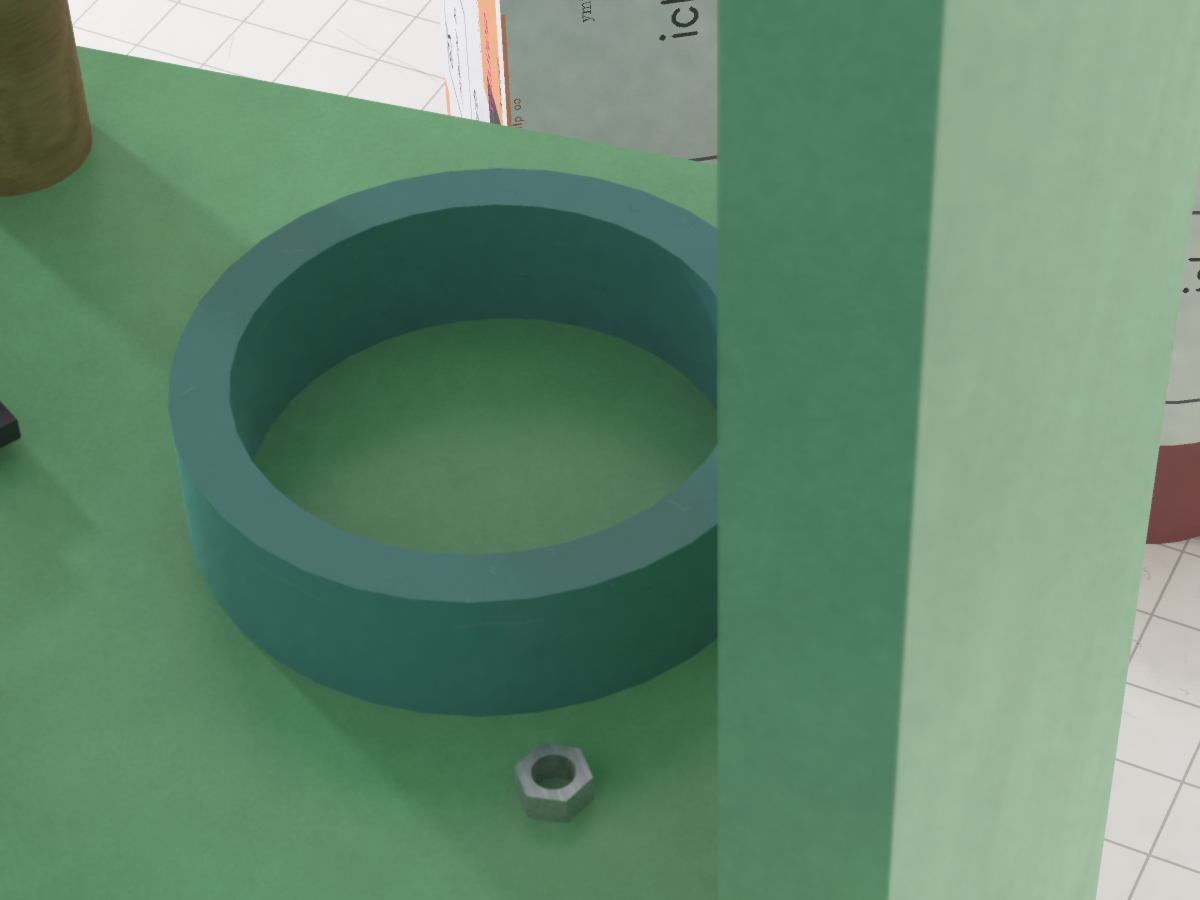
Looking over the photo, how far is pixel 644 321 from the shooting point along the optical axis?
486 mm

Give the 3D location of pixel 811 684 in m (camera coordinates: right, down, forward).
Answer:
(0.020, 0.022, 0.283)

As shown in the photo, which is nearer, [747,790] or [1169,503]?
[747,790]

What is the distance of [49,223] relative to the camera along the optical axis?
51.7 cm

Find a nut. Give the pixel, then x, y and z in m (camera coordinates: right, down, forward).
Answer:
(554,767), at (-0.006, 0.044, 0.426)

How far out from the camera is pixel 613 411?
0.481m

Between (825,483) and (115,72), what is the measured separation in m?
0.310

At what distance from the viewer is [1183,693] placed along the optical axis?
2.769ft

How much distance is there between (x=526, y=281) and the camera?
491mm

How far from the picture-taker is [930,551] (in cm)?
27.9

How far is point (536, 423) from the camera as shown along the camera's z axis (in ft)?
1.573

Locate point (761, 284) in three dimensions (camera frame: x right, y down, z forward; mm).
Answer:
(13, -14, 251)

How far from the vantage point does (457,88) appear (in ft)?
3.153

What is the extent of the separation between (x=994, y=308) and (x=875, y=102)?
2.25 inches

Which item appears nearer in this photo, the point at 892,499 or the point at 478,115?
the point at 892,499

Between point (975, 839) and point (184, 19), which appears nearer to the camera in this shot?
point (975, 839)

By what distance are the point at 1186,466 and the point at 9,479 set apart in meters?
0.467

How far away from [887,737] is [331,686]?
16.9 cm
